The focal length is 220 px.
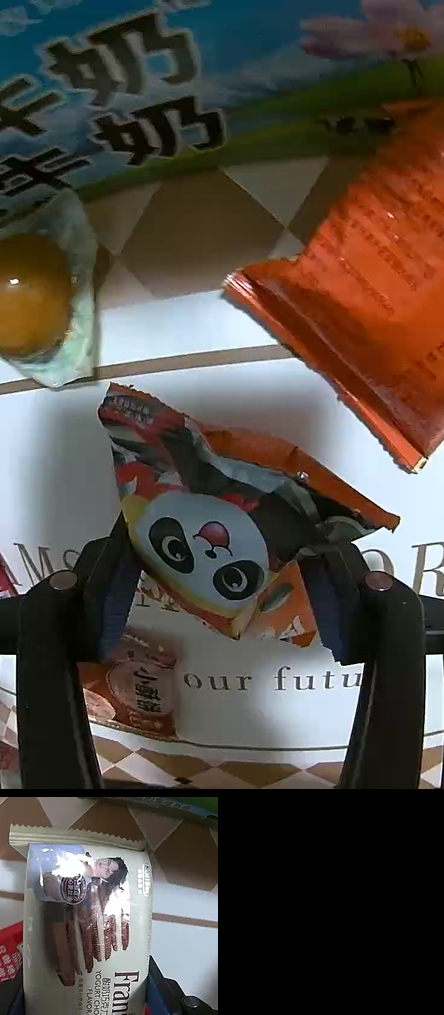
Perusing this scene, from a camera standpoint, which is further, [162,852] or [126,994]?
[162,852]

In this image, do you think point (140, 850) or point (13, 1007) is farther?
point (140, 850)

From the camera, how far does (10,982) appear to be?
0.281ft

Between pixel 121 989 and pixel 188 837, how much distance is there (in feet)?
0.318

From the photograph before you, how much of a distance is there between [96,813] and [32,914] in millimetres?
72

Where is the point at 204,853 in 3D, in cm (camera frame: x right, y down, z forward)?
(6.2, -3.3, 12.7)

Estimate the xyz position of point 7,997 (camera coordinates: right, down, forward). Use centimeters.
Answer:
(-4.0, 3.8, 7.5)

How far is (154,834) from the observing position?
0.123 meters

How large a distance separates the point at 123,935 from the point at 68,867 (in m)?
0.037

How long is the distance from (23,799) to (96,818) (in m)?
0.047

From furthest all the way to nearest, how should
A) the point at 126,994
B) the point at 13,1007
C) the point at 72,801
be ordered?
the point at 72,801 → the point at 126,994 → the point at 13,1007

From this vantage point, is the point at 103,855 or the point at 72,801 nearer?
the point at 103,855

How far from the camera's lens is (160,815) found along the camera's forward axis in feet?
0.400

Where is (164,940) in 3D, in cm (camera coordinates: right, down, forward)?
(3.4, 2.1, 12.9)

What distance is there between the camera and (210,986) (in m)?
0.136

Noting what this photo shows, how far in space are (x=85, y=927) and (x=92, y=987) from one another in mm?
27

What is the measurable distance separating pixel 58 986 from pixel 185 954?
0.085 meters

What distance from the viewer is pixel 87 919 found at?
8.7 centimetres

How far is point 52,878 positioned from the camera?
0.084 meters

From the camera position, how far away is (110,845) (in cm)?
9.7

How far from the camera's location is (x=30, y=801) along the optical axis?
11.3 centimetres

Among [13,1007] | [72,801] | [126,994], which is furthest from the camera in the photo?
[72,801]

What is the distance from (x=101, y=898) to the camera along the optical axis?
0.089 metres
